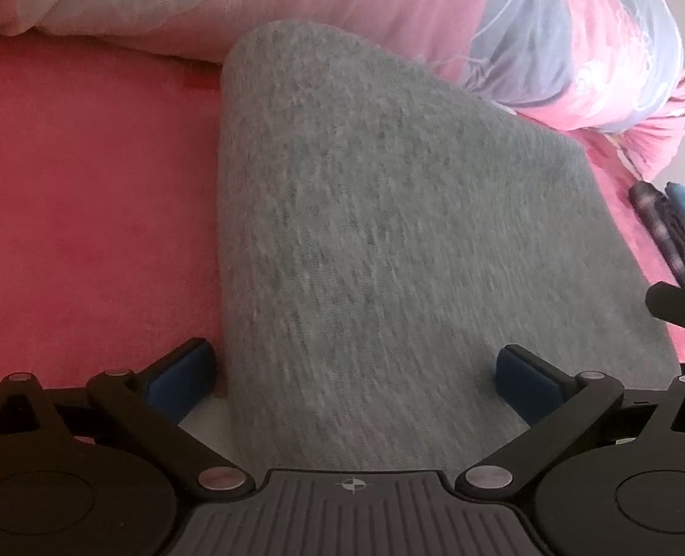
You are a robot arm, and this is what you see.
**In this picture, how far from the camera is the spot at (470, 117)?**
19.7 centimeters or so.

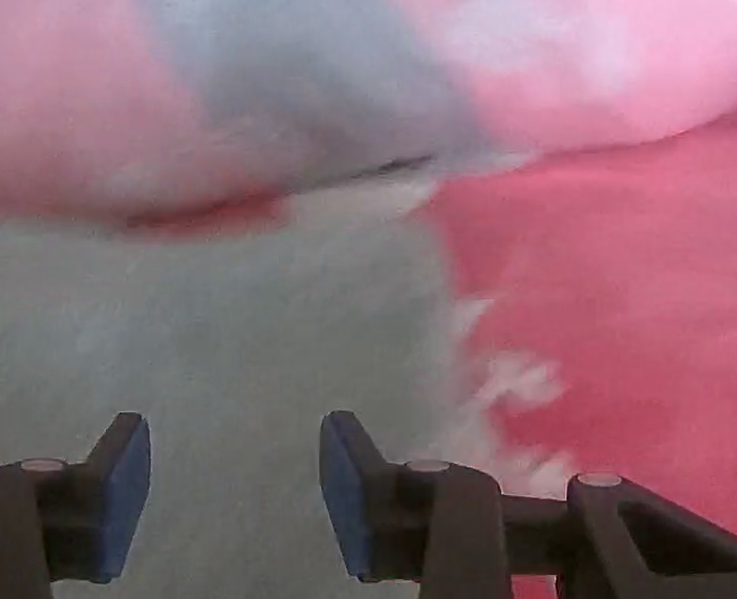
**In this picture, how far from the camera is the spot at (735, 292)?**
34.7 centimeters or so.

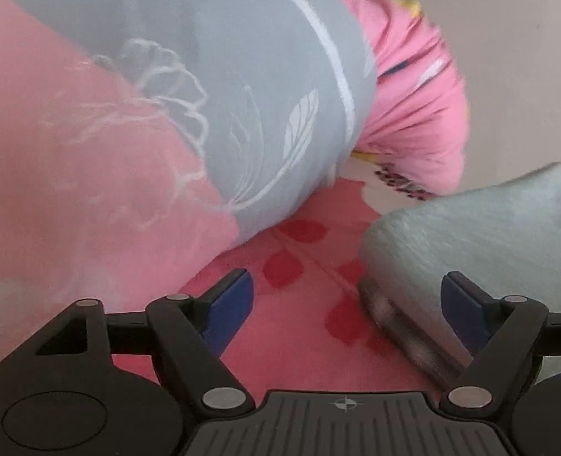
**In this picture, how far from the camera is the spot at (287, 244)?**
43.8 centimeters or so.

